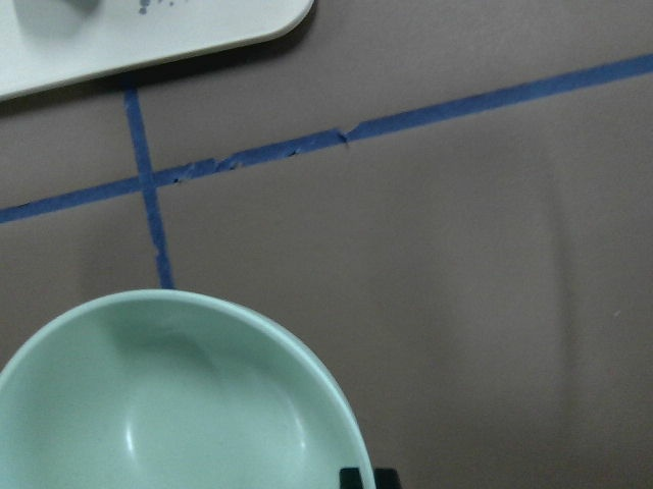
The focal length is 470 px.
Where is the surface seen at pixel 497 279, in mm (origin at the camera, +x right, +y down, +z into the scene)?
(93, 20, 258)

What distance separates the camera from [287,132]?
278 mm

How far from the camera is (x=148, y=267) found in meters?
0.298

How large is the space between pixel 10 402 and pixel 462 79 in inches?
10.11

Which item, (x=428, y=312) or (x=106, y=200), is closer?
(x=428, y=312)

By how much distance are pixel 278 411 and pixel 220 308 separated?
0.155ft

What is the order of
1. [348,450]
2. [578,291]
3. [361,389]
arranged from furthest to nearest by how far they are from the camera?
[361,389] > [578,291] > [348,450]

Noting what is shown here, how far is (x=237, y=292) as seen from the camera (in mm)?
287

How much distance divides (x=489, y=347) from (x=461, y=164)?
102 mm

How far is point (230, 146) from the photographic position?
0.934 ft

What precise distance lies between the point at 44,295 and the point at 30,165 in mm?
87

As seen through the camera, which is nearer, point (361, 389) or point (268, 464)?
point (268, 464)

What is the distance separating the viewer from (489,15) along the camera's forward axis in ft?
0.838

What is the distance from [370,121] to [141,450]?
0.199 meters

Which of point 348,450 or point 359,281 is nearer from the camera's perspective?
point 348,450

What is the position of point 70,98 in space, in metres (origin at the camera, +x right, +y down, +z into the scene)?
(-0.166, -0.094, 0.304)

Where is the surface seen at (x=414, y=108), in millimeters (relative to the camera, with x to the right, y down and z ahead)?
(49, -75, 264)

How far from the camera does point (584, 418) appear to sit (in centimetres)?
25.1

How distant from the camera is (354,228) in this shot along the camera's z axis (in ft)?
0.894

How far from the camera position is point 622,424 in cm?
24.8

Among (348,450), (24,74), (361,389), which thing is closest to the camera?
(348,450)

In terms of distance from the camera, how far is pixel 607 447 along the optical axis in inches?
9.82

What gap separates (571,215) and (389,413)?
0.486 feet
